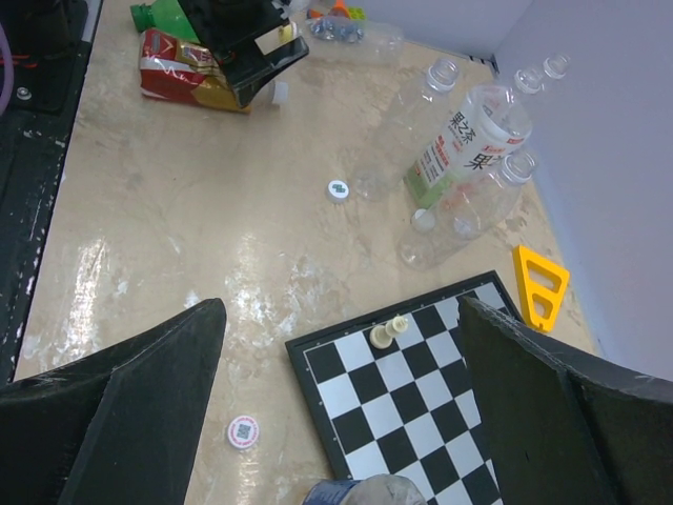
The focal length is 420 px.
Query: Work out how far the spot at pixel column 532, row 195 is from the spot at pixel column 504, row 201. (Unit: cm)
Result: About 35 cm.
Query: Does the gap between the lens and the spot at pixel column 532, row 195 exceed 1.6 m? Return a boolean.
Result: false
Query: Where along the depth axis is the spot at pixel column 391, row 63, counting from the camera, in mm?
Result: It's roughly 742 mm from the lens.
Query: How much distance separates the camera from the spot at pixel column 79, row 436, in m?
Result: Somewhere near 0.07 m.
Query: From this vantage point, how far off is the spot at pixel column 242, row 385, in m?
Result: Depth: 0.41 m.
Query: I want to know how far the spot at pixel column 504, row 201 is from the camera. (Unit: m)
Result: The depth is 0.42 m.
